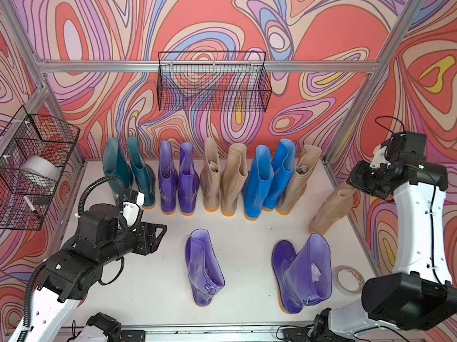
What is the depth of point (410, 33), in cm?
79.7
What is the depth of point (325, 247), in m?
0.67
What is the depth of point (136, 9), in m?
0.80
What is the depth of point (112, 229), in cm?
49.6
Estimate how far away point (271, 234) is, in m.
0.99
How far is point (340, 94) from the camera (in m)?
1.01
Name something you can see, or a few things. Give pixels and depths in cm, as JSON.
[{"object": "purple boot", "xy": [208, 277], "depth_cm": 60.6}, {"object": "white tape roll in basket", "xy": [37, 165], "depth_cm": 75.6}]
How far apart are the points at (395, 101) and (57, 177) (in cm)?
108.4
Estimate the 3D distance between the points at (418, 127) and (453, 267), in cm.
39.7
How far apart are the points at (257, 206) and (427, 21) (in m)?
0.73
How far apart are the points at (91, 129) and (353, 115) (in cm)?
109.9
